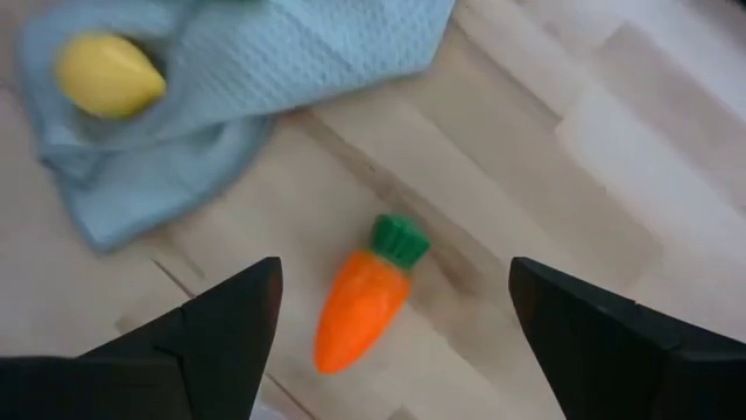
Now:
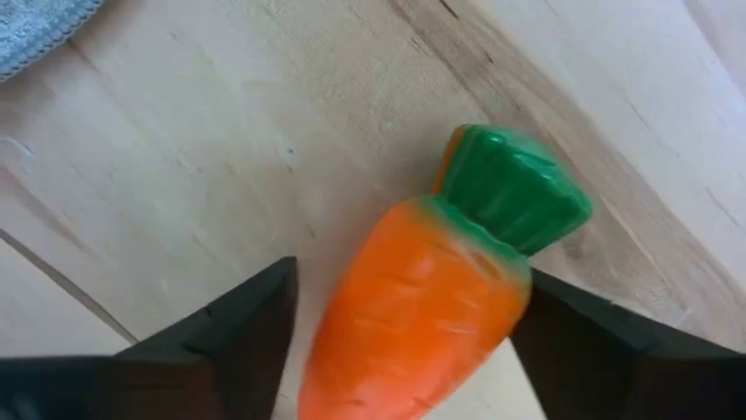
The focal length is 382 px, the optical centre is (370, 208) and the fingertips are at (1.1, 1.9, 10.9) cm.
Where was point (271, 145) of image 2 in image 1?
[300, 233]
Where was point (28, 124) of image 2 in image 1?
[193, 228]
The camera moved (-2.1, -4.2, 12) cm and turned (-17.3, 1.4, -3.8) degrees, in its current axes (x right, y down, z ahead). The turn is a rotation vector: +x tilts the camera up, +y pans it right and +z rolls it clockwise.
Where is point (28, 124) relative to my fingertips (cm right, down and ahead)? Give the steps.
Match in image 1: (193, 228)
Lens distortion: small
With the camera's turn undone = (193, 228) rotated by (17.3, -1.4, 3.8) degrees = (178, 97)
Parallax in x = 178 - 28 = 150 px
Pixels from centre = 178 - 370 = -192 px
Depth = (focal length × move right - pixels from centre × move ahead) / parallax = (382 × (-2.1) - (-192) × 12) / 150 = (-802.2 - (-2304)) / 150 = 1501.8 / 150 = 10.0 cm
Right of the camera = (x - centre x) × depth / focal length = (28 - 370) × 10.0 / 382 = -9.0 cm
Down from the camera = (y - centre y) × depth / focal length = (124 - 208) × 10.0 / 382 = -2.2 cm
From the fingertips = (right, down, depth) - fingertips = (-9.0, -2.2, 10.0) - (1.1, 1.9, 10.9) = (-10.1, -4.1, -0.9) cm
Between the fingers? no
